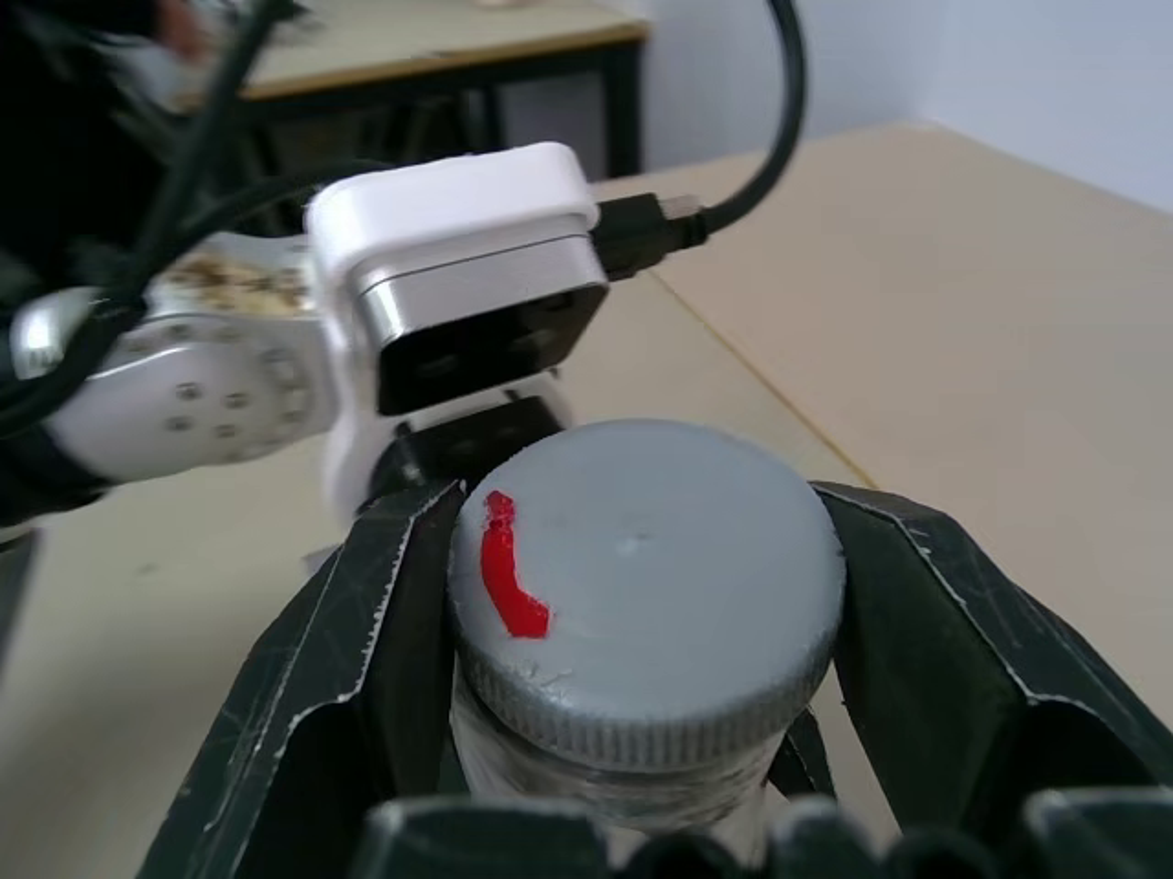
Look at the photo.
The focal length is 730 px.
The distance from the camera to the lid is 3 inches.
